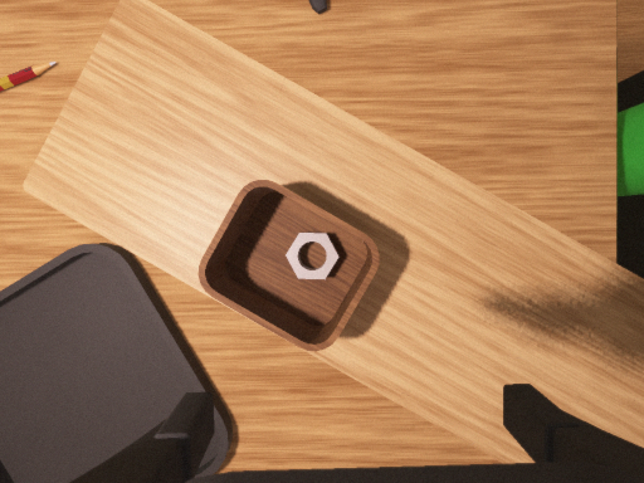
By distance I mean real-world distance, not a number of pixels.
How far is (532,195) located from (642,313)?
13.9 cm

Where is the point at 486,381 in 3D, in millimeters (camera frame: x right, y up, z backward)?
(144, -123, -439)

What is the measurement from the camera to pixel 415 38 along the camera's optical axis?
43.0 centimetres

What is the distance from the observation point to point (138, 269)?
439mm

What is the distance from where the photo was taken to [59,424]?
450mm

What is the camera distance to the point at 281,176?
1.436ft

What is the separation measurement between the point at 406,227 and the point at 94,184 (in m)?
0.278

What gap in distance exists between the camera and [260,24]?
0.434 m

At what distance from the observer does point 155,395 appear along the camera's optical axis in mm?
446

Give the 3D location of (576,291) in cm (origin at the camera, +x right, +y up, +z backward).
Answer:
(22.1, -4.3, -43.3)

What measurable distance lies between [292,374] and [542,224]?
0.254 meters

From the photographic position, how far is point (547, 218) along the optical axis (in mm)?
432

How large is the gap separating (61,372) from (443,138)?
39.7cm

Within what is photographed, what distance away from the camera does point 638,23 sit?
1.282 metres

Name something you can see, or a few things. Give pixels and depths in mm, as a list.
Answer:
- nut (305,269): 417 mm
- tray (91,367): 447 mm
- bin (269,277): 438 mm
